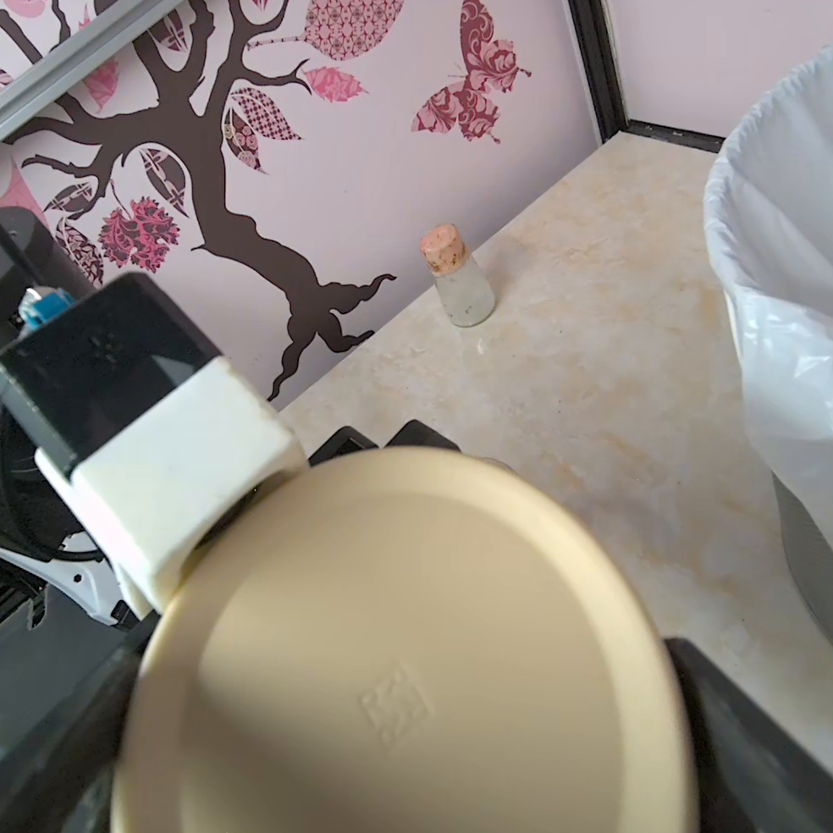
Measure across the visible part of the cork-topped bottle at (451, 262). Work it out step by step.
True size ≈ 12.2 cm
Endpoints: (435, 229), (479, 322)
Size in pixels = sqrt((479 - 435)^2 + (322 - 229)^2) = 103 px
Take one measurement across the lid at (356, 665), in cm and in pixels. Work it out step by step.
True size ≈ 7.3 cm
Endpoints: (142, 665), (670, 665)
Size in pixels = 670 - 142 = 528 px
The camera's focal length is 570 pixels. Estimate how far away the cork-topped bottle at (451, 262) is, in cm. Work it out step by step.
Distance = focal length * true size / size in pixels = 570 * 12.2 / 103 = 67.5 cm
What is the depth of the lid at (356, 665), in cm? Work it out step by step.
Distance = focal length * true size / size in pixels = 570 * 7.3 / 528 = 7.9 cm
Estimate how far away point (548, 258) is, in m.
0.73
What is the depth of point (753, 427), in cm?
20.8
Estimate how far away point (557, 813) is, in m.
0.07
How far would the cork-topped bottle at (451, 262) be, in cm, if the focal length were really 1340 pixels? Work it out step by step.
Distance = focal length * true size / size in pixels = 1340 * 12.2 / 103 = 158.7 cm
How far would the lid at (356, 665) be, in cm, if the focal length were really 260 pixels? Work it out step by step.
Distance = focal length * true size / size in pixels = 260 * 7.3 / 528 = 3.6 cm
